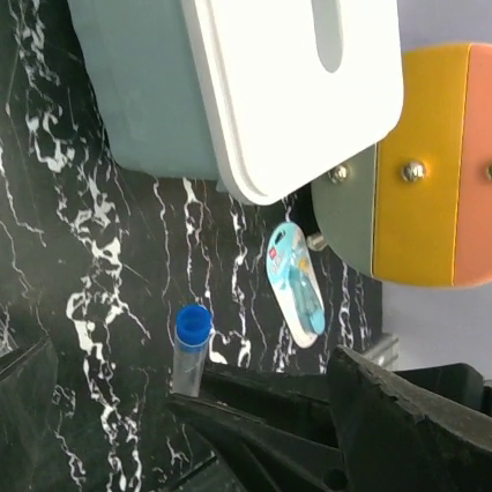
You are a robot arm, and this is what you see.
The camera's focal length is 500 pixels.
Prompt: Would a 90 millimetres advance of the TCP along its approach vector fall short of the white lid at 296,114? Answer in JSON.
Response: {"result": true}

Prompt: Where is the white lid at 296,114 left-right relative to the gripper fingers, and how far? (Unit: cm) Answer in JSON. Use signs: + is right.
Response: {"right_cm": 6.4}

